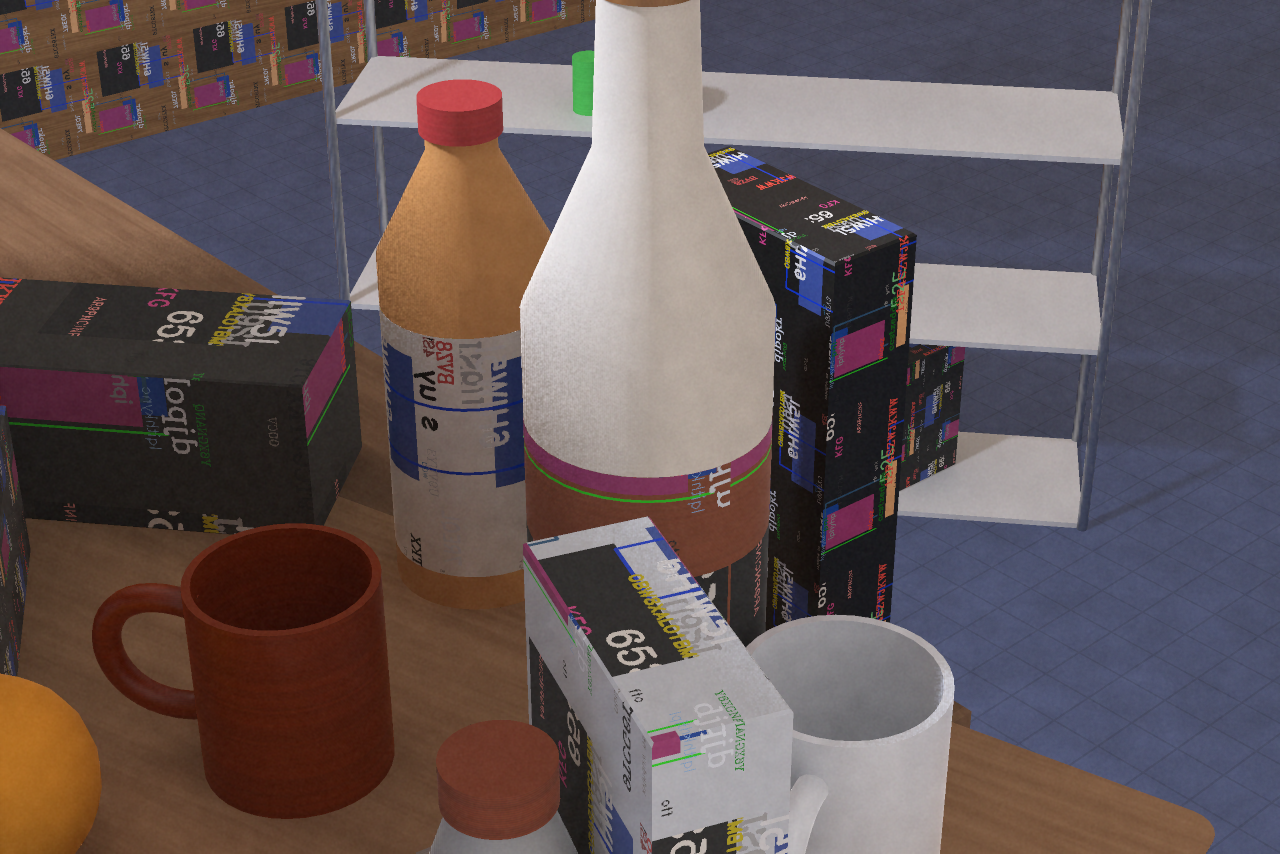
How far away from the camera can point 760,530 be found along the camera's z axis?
668 millimetres

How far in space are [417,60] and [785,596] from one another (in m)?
1.730

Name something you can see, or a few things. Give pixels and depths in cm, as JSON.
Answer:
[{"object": "mug", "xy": [275, 688], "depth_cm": 70.2}]

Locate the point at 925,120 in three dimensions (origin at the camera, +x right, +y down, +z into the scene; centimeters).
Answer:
(29.3, -31.5, 223.9)

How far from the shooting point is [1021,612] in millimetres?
2237

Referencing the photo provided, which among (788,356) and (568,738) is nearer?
(568,738)

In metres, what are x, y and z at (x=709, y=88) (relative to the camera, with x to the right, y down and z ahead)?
(0.074, -0.359, 2.316)

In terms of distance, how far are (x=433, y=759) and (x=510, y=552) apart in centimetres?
9.9

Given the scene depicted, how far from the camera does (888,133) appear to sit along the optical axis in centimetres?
221.0

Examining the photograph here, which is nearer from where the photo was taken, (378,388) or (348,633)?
(348,633)

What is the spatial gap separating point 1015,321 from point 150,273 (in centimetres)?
139.1

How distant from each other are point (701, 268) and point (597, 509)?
80 mm

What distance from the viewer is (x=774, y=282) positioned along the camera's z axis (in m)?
0.695

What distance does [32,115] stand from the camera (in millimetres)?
3185

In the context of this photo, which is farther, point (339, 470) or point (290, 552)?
point (339, 470)

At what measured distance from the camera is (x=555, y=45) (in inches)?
143.51

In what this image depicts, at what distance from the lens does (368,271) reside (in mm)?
2422

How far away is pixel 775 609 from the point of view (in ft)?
2.471
